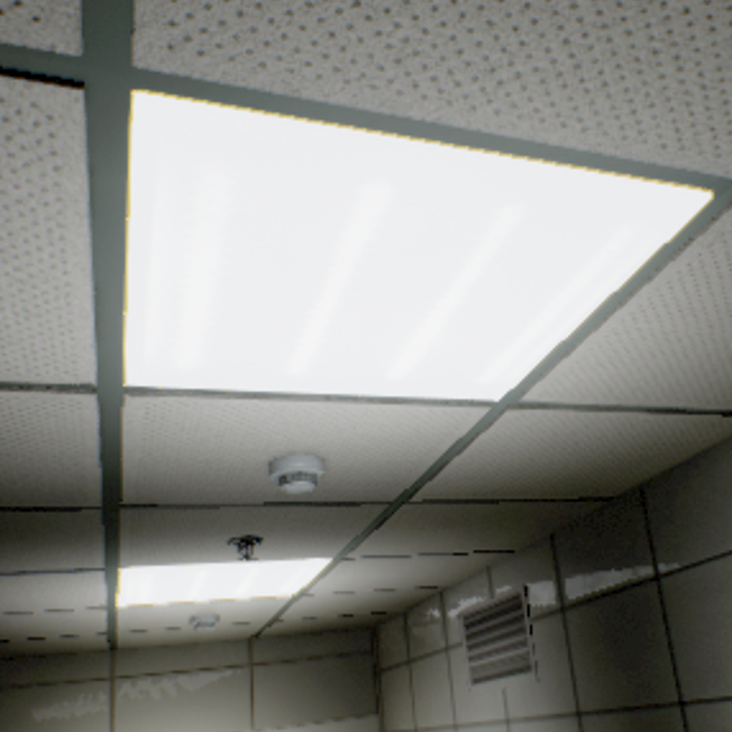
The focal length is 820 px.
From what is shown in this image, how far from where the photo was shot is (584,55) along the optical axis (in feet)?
3.63

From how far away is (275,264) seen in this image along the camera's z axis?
1549mm

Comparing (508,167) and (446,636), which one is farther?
(446,636)

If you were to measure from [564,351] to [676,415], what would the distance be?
27.4 inches

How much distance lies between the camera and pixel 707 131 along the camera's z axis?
1.25 m

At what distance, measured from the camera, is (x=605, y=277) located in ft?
5.41

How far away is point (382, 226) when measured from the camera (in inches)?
57.2

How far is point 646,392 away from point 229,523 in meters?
1.70

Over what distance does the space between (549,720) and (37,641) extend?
3.38 meters

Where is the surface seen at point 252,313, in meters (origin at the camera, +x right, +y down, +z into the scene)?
(-0.21, -0.10, 1.71)

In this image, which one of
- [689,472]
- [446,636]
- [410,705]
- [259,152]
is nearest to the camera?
[259,152]

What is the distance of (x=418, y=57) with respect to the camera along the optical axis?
43.6 inches

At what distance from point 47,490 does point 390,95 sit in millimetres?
1929

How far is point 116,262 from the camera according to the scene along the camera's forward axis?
1.54 meters

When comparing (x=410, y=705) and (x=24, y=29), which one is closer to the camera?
(x=24, y=29)

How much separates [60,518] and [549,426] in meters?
1.69

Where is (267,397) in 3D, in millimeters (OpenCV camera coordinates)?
(-232, 89, 2124)

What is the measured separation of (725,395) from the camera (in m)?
2.33

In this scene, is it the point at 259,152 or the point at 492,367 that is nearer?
the point at 259,152

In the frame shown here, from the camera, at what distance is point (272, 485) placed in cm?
279

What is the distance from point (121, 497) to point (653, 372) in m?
1.77

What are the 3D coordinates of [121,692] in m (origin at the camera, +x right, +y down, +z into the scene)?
(-1.77, 2.45, 6.25)

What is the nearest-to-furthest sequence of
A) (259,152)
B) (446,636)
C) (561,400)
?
(259,152) < (561,400) < (446,636)
